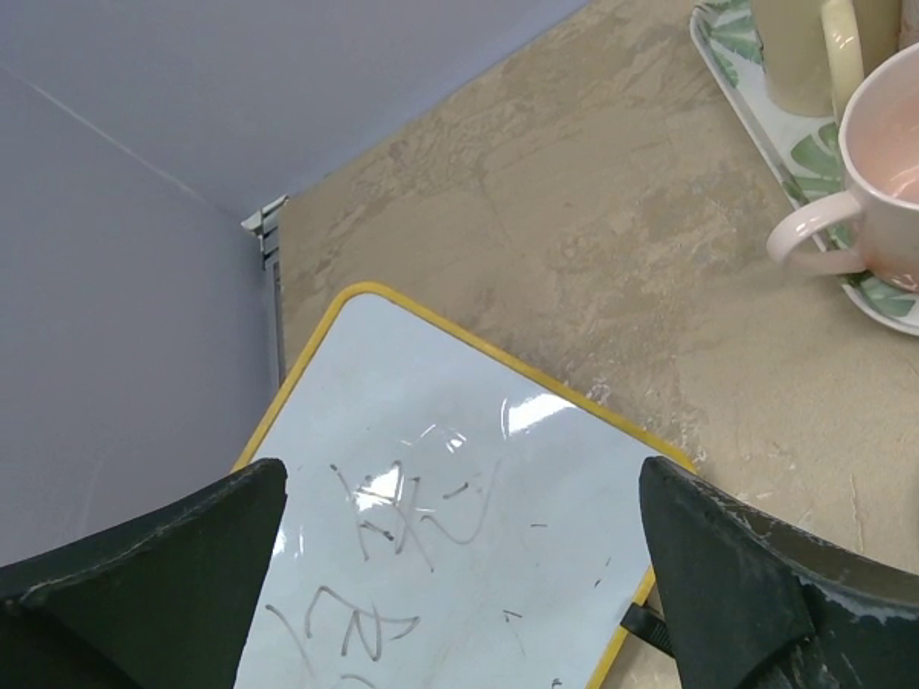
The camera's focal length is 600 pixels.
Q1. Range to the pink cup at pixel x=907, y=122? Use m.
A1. 0.281

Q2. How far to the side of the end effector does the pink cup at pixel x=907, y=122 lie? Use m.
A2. right 0.208

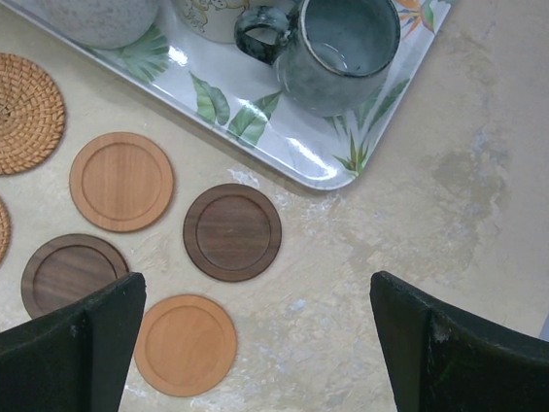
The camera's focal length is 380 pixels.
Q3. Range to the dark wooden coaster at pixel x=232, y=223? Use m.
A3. 0.351

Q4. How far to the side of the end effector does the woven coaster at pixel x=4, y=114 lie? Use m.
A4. left 0.220

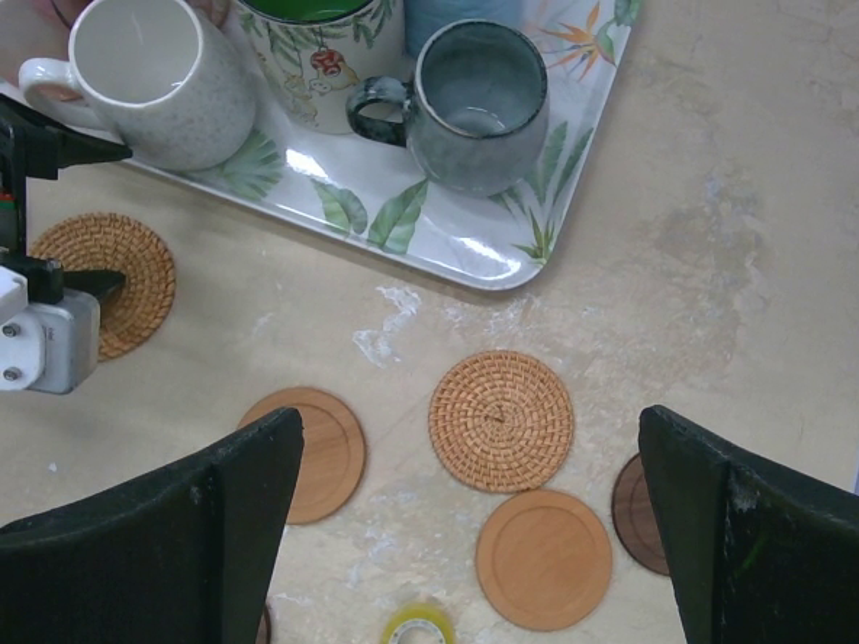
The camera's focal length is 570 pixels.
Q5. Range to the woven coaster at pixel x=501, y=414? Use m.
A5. 0.393

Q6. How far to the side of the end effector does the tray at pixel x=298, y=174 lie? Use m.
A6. left 0.126

